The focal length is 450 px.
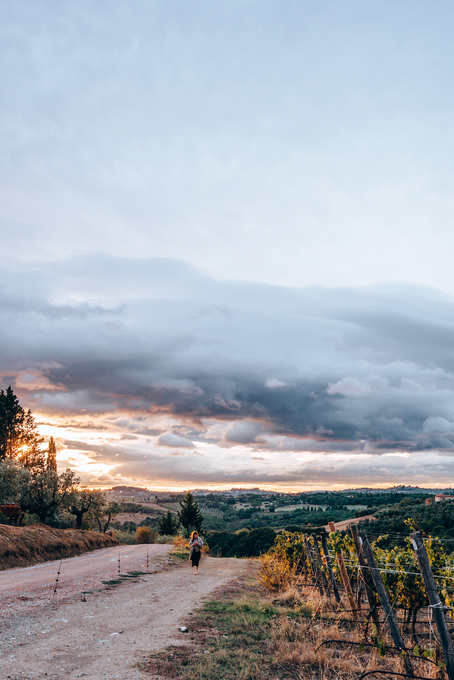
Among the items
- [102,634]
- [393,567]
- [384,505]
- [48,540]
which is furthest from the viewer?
[384,505]

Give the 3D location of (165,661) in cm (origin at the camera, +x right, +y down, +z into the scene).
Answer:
(-115, 604, 823)

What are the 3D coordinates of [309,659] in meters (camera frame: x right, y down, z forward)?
(1.46, 5.77, 7.95)

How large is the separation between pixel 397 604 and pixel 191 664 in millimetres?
5769

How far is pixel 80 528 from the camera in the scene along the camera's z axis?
157 ft

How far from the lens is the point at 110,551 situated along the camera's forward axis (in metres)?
36.4

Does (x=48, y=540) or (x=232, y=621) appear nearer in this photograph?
(x=232, y=621)

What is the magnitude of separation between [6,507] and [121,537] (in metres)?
16.6

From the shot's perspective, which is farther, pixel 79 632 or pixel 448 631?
pixel 79 632

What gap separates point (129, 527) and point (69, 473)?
27283 mm

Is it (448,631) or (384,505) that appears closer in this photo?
(448,631)

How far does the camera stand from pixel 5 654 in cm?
843

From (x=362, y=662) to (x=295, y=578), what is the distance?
38.7 feet

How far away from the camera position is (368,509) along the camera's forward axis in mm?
71374

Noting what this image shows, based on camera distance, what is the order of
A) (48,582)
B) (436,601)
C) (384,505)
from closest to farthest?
(436,601)
(48,582)
(384,505)

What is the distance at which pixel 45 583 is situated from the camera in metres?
17.4

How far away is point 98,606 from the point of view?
13559 mm

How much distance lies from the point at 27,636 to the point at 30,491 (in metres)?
38.0

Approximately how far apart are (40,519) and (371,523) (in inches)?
1292

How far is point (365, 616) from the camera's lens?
39.3 ft

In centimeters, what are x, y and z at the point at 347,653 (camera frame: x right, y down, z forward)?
(236, 626, 881)

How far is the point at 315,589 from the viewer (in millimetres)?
16501

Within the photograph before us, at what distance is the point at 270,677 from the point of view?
731 centimetres
